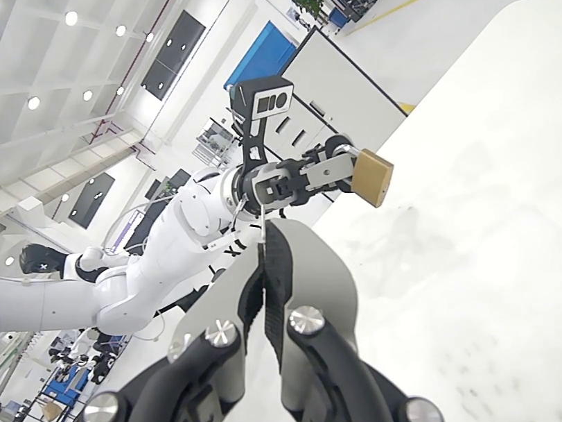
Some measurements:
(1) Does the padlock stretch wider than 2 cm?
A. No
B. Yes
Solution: B. Yes
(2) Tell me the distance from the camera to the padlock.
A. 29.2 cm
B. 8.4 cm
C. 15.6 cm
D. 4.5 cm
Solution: A. 29.2 cm
